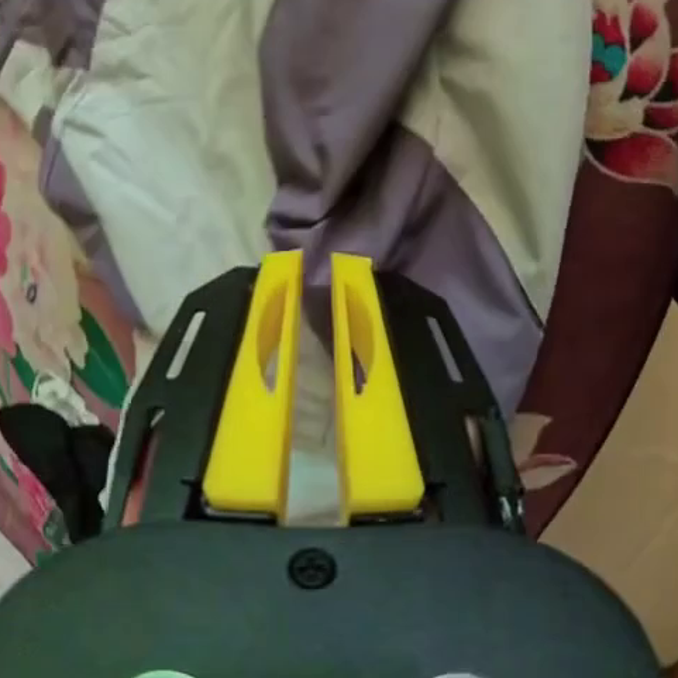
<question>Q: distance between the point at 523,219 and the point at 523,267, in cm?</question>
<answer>Roughly 2.5 centimetres in a straight line.</answer>
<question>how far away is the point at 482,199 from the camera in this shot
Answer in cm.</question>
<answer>18.6 centimetres from the camera.</answer>
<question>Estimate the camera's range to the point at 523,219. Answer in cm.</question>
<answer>I'd estimate 18.0 centimetres.</answer>
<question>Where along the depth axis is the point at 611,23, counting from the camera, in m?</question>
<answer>I'd say 0.142 metres.</answer>
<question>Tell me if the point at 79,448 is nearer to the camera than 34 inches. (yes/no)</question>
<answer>Yes</answer>
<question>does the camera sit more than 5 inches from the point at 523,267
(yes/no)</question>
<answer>Yes</answer>
